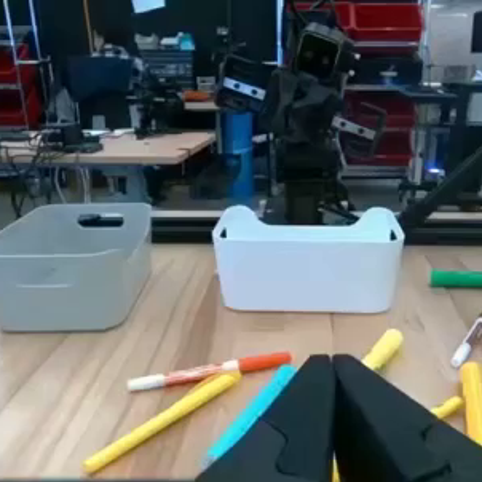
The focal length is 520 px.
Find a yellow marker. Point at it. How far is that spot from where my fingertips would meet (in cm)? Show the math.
Where the fingertips would meet: at (336, 383), depth ≈ 11.0 cm
Yellow marker: at (217, 383), depth ≈ 40.7 cm
Forward = object depth - fingertip depth = 40.7 - 11.0 = 29.7 cm
Right of the fingertips ≈ -6.5 cm
Down from the fingertips ≈ 5.3 cm
Distance = √(forward² + right² + down²) = √(29.7² + (-6.5)² + 5.3²) = 30.9 cm
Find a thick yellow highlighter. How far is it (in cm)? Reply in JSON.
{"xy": [473, 388], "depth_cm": 39.1}
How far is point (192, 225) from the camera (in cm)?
78.4
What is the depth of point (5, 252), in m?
0.533
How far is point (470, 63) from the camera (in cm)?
419.0
